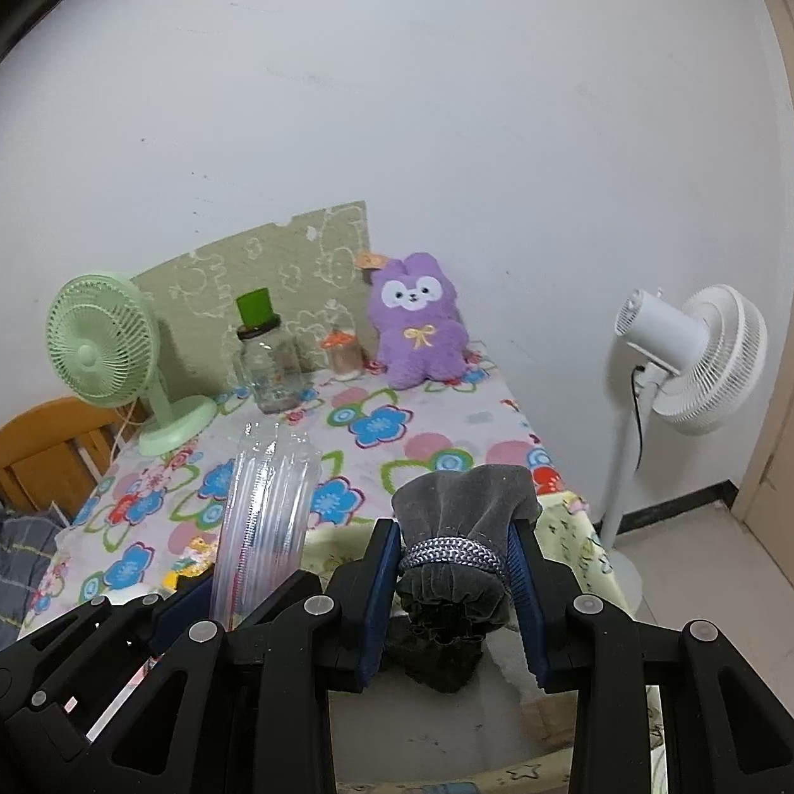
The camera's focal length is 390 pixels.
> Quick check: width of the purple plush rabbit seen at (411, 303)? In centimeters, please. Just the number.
12.3
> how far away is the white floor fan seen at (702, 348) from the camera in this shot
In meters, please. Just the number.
0.550
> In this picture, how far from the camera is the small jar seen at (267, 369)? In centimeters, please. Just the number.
52.2
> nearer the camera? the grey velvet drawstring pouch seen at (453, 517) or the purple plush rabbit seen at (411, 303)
grey velvet drawstring pouch
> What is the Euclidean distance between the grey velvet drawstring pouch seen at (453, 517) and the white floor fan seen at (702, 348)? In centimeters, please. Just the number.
63.1
